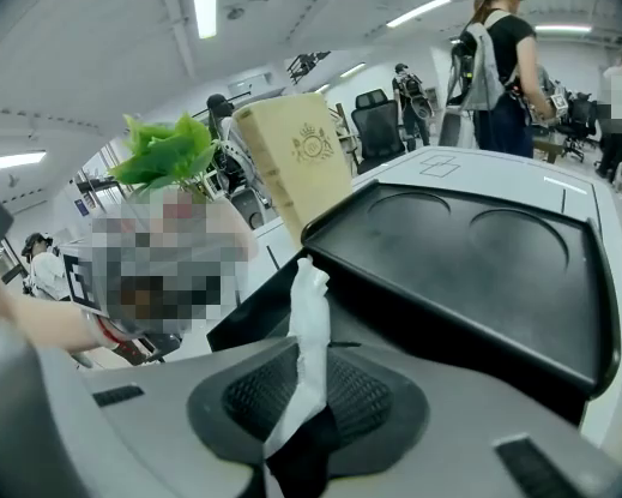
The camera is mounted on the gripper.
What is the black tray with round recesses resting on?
The black tray is on the white table.
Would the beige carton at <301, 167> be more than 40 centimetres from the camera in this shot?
no
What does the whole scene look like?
A wide-angle view shows a bright indoor workspace with a white table, a black tray and a beige book-like object with a gold crest. Part of the left side is pixelated, with green leaves showing above it. Several people, some wearing backpacks, and office chairs are in the background under ceiling lights.
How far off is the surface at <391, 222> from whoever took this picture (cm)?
around 16.4 centimetres
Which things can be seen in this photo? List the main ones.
Black tray, beige book-like object, green leaves, white table, office chairs, people, backpacks, ceiling lights
